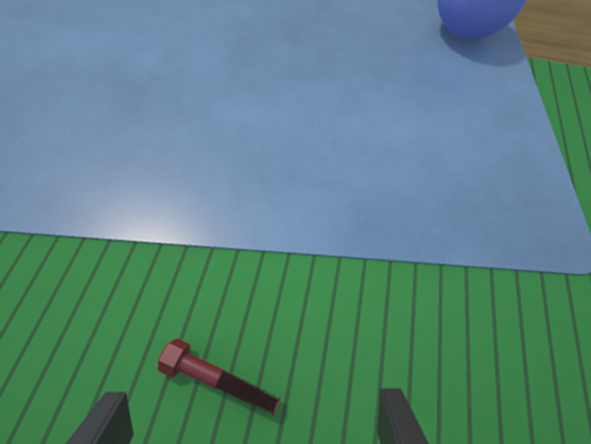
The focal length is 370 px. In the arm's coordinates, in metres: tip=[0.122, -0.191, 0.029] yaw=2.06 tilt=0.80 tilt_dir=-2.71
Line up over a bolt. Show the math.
Bolt: at (212, 376)
Spot straight below the gripper: (259, 415)
Gap right in the image ≈ -0.014 m
Gap up in the image ≈ 0.011 m
Image right, in the arm's axes = (cos(yaw), sin(yaw)) = (cos(2.06), sin(2.06)) = (-0.470, 0.883)
Image up, in the arm's axes = (-sin(yaw), cos(yaw)) = (-0.883, -0.470)
Move = gap right · image right + gap up · image up = -0.014 · (-0.470, 0.883) + 0.011 · (-0.883, -0.470) = (-0.003, -0.018) m
New position = tip + move = (0.122, -0.191) + (-0.003, -0.018) = (0.119, -0.209) m
Length of the move = √((-0.003)² + (-0.018)²) = 0.018 m
Lined up before the move (within 0.02 m)? 0.018 < 0.02, so yes
